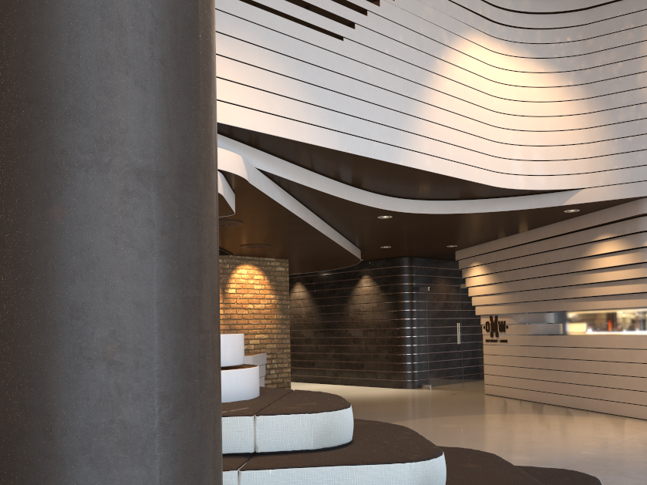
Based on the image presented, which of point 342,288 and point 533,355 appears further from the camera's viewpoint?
point 342,288

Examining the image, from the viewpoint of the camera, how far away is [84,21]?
2.87ft

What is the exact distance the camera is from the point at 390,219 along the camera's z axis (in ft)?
30.0

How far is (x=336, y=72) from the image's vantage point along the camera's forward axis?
636cm

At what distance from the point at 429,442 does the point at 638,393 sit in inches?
261

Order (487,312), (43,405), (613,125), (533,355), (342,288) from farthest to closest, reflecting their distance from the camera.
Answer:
(342,288) > (487,312) > (533,355) > (613,125) > (43,405)

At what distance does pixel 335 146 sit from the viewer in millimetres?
6237

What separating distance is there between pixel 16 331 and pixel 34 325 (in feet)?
0.08

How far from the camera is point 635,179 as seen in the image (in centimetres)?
788

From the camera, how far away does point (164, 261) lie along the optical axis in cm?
89

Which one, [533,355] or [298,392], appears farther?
[533,355]

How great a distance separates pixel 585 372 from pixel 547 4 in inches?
196

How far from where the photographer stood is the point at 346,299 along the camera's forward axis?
1495 centimetres

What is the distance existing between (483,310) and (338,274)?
3.91 meters

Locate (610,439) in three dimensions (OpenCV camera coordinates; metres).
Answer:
(3.11, 2.13, 7.16)

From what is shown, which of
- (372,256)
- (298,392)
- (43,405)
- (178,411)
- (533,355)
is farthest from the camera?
(372,256)

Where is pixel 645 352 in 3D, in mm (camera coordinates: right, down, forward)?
(4112, 1406, 8526)

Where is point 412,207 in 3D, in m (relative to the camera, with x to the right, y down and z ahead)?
(1.12, -0.43, 8.64)

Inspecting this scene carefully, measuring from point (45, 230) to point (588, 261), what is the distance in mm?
9321

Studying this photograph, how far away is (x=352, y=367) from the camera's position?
14673mm

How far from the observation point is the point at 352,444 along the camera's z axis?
10.1 feet

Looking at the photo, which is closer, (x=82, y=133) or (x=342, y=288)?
(x=82, y=133)

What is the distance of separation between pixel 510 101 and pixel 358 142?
9.05ft
